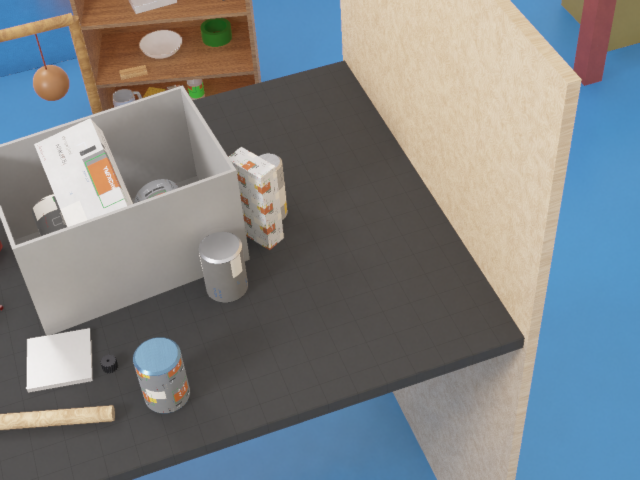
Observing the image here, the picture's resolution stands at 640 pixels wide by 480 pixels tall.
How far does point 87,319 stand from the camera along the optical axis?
5.854ft

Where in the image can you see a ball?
[51,83]

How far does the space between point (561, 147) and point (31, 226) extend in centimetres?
102.2

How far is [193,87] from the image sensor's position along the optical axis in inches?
140.56

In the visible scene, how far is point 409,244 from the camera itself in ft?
6.15

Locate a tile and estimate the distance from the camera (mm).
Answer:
[59,360], 1719 mm

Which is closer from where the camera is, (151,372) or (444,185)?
(151,372)

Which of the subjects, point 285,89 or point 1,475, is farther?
point 285,89

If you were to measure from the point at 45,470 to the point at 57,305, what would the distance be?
0.29 m

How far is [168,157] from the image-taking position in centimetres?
196.4

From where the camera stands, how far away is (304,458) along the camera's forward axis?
8.574 feet

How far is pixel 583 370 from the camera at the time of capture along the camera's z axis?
108.52 inches

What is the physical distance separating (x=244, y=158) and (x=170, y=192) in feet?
0.55

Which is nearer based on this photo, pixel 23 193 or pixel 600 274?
pixel 23 193

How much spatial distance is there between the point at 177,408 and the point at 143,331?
183 mm

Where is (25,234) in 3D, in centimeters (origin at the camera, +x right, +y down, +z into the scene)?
(-55.4, -1.0, 193.3)

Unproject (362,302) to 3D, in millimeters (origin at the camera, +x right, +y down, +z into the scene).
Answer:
(74, 109, 1784)

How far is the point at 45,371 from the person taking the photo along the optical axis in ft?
5.59

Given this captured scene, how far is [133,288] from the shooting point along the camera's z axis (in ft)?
5.86
